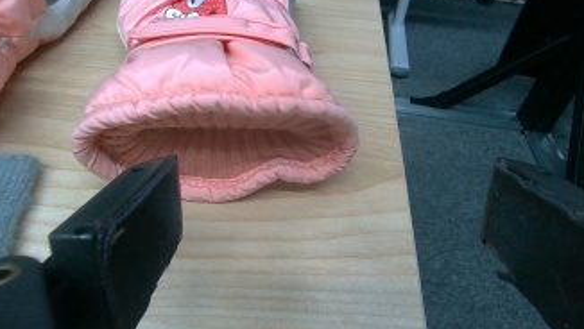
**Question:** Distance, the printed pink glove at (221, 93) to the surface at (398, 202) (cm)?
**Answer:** 8.7 centimetres.

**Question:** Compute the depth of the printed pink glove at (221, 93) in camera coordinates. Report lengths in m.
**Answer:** 0.120 metres.

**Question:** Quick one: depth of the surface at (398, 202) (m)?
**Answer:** 0.161 metres.

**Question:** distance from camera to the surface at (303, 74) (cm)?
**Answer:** 13.6 centimetres.

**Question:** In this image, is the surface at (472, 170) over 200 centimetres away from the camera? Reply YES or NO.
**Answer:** NO.

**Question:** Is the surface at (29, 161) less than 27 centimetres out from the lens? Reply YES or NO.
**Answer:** YES.

